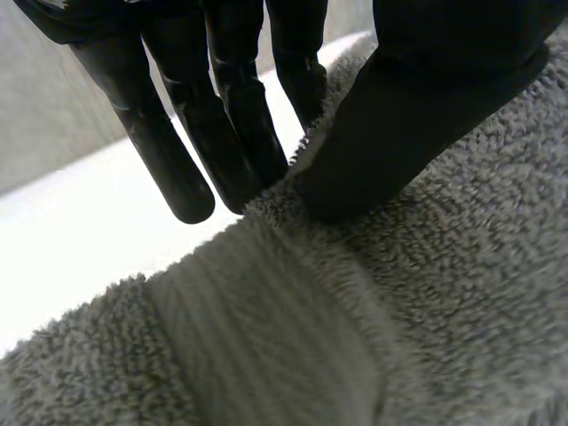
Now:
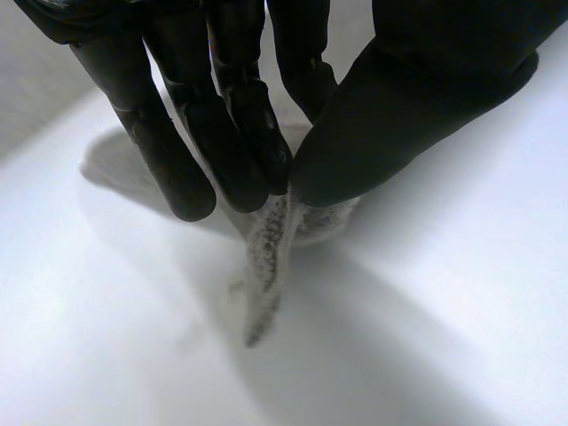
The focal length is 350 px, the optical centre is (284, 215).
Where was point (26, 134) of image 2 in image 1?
out of view
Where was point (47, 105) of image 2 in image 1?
out of view
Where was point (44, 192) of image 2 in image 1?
out of view
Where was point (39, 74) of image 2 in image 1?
out of view
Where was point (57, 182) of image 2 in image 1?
out of view
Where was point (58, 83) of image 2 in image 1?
out of view
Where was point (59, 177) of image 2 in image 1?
out of view
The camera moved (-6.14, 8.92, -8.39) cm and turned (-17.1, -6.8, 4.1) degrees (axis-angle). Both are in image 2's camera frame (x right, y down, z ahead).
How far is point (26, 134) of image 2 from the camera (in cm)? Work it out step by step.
Match in image 1: out of view, so can't triangulate
Depth ≈ 57.7 cm
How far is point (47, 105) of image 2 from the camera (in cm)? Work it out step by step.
Match in image 1: out of view, so can't triangulate
Depth ≈ 57.7 cm
